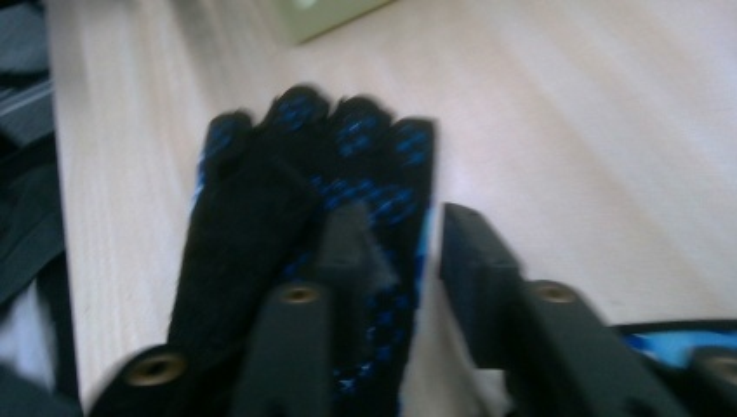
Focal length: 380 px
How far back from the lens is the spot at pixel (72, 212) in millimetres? roughly 152 mm
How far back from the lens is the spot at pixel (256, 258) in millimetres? roughly 116 mm
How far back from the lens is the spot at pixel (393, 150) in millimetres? roughly 133 mm
